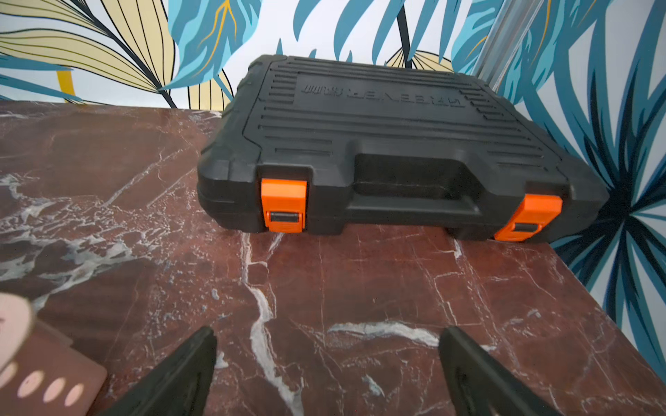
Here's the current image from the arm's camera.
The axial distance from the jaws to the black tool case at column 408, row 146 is 158 millimetres.
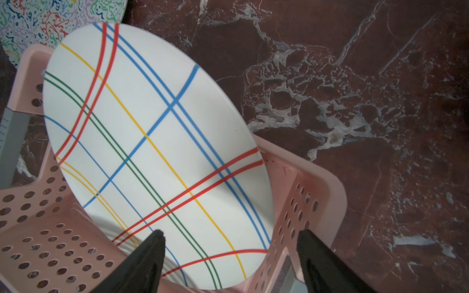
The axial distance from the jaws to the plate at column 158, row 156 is 63 millimetres.
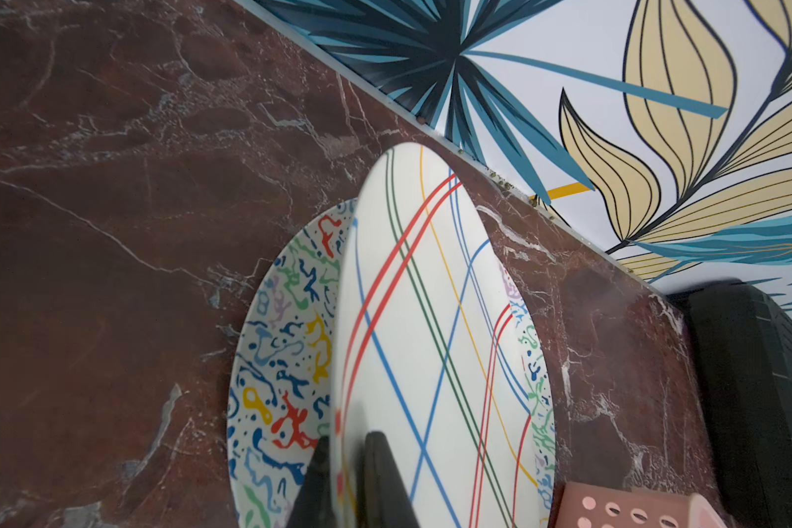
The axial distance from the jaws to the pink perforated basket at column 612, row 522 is 63 millimetres.
